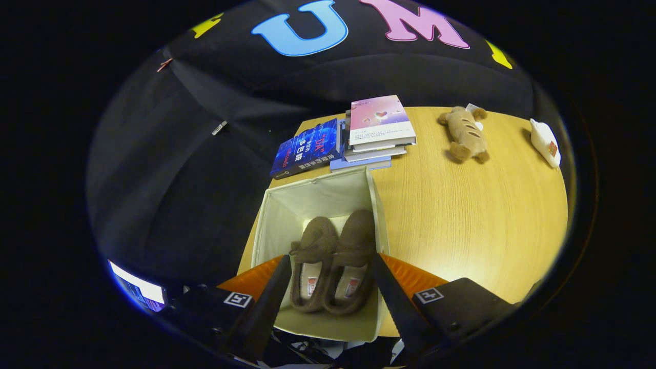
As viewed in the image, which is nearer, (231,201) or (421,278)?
(421,278)

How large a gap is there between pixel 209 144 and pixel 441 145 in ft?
3.36

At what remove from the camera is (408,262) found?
0.940ft

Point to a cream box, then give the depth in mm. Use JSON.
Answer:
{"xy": [312, 197], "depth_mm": 314}

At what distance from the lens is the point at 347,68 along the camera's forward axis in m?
0.46

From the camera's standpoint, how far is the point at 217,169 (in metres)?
0.74

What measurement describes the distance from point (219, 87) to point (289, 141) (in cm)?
58.2

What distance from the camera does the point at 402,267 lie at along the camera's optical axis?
11.1 centimetres

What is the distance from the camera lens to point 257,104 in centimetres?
70.4

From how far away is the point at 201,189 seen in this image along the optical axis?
25.99 inches

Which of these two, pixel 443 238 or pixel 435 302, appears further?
pixel 443 238

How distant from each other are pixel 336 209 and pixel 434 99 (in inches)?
24.64

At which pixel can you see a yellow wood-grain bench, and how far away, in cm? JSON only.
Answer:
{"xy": [461, 220], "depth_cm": 27.7}

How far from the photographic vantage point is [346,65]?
451 millimetres

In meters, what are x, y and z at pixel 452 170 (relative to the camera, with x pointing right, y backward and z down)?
(0.301, -0.343, -0.060)

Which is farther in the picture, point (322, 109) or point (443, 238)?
point (322, 109)

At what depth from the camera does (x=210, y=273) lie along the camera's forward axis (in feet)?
2.02

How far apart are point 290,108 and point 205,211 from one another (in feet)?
2.40

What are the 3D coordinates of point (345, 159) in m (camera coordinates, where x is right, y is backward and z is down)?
(0.034, -0.444, -0.097)
